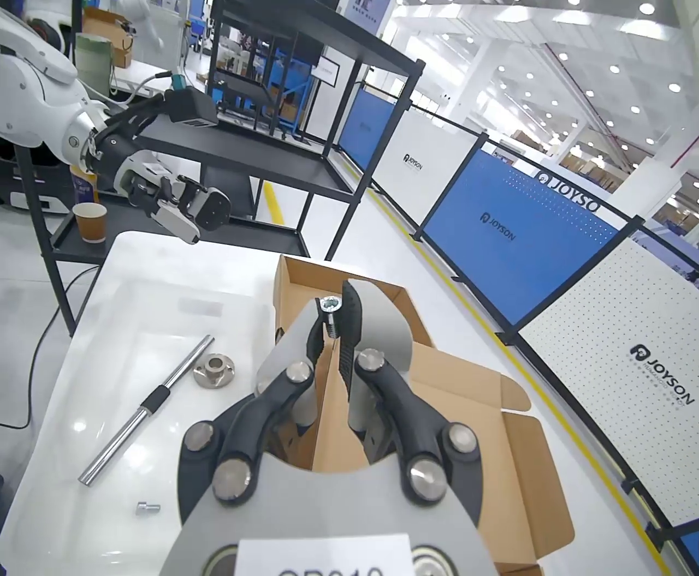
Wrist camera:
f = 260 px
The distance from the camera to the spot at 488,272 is 7 ft.
